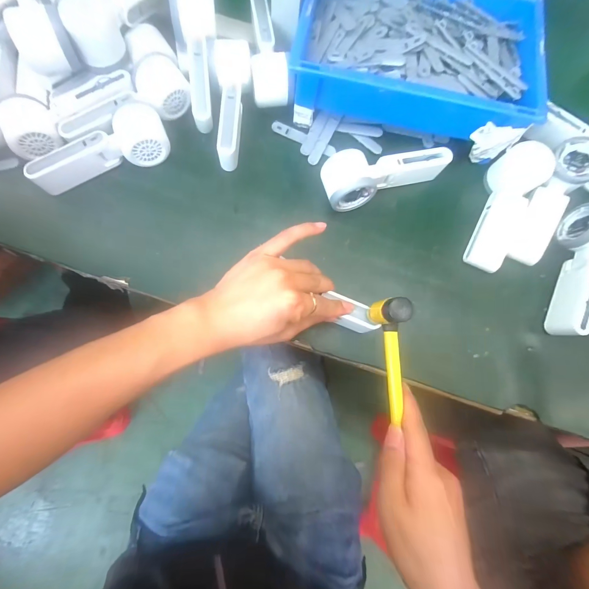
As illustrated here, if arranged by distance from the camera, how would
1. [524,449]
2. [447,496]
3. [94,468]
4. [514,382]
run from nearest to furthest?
[447,496], [514,382], [524,449], [94,468]

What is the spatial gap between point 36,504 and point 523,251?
135.2 centimetres

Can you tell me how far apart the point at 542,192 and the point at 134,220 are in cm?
53.2

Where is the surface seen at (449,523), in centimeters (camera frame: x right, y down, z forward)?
(12.2, 18.3, 24.5)

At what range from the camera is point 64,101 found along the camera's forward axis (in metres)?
0.373

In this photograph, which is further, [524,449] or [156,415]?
[156,415]

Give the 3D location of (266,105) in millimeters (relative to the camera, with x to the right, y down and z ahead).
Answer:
(-40, -260, 430)

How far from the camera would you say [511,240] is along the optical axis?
40.2 centimetres

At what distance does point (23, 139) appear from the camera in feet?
1.167

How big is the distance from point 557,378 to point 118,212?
0.597 meters

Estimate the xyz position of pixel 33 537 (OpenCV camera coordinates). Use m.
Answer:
(-0.781, 0.727, 0.858)

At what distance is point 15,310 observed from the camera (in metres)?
0.991

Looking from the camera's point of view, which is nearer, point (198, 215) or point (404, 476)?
point (404, 476)

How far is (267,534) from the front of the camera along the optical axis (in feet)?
1.297

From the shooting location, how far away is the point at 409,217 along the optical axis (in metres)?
0.423

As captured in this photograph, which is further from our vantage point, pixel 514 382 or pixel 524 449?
pixel 524 449

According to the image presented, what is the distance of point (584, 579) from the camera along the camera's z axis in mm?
324

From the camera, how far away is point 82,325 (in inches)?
20.93

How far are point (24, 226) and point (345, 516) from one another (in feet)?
1.868

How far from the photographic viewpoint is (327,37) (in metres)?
0.405

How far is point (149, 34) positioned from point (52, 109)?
15.9 centimetres

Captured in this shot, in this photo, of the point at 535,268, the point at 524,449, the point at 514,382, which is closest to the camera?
the point at 514,382

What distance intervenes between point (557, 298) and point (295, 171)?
1.225 ft
